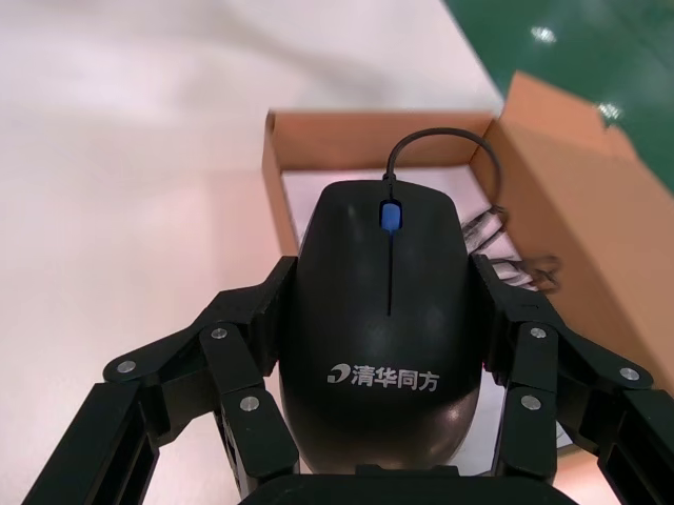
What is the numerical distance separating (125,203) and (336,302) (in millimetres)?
211

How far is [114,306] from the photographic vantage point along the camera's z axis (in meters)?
0.249

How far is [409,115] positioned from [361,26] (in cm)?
25.6

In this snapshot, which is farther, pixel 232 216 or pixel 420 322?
pixel 232 216

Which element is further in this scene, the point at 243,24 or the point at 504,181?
the point at 243,24

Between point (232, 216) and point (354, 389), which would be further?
point (232, 216)

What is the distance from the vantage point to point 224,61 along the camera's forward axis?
399 millimetres

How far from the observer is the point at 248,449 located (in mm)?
77

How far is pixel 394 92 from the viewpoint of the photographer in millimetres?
436

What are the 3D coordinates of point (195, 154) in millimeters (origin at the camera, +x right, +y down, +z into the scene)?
(-99, -69, 329)

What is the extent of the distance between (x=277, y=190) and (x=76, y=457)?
21.5 cm

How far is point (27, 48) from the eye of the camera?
0.341m

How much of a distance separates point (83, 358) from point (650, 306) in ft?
1.040

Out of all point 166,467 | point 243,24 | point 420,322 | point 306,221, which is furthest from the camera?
point 243,24

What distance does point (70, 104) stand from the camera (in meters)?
0.322

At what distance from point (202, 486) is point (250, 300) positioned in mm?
130

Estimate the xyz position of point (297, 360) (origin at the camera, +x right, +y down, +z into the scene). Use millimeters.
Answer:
(-11, 30, 129)

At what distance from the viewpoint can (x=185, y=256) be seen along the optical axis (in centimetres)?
27.9

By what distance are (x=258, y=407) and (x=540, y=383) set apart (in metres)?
0.058

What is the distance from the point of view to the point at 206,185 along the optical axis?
31.5cm

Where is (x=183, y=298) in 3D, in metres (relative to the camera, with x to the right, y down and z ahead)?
(-0.086, 0.026, 0.263)

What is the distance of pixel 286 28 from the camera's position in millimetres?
460

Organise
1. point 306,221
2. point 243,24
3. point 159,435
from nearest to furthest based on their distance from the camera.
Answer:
point 159,435, point 306,221, point 243,24
